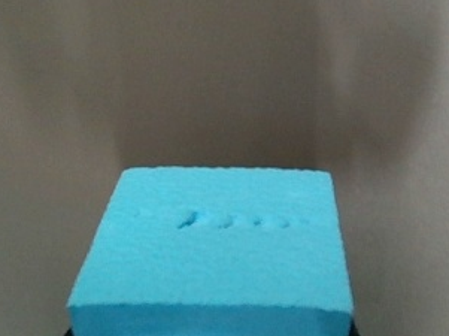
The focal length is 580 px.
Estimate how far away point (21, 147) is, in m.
0.212
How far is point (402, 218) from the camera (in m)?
0.184
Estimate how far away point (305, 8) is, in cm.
17.2
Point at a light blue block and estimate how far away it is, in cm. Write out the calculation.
Position in the image: (212, 302)
Endpoints: (72, 316), (351, 316)
Apparent size = 351 - 72 = 279 px
Real size ≈ 5.6 cm
Distance = focal length · real size / apparent size = 580 · 5.6 / 279 = 11.6 cm
